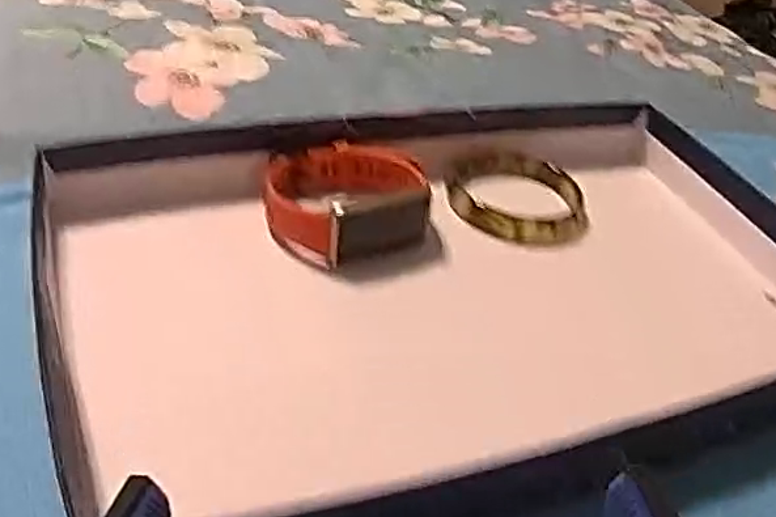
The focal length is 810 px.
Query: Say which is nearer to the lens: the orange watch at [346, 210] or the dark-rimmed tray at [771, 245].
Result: the orange watch
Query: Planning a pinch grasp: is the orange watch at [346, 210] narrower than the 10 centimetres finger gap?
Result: Yes.
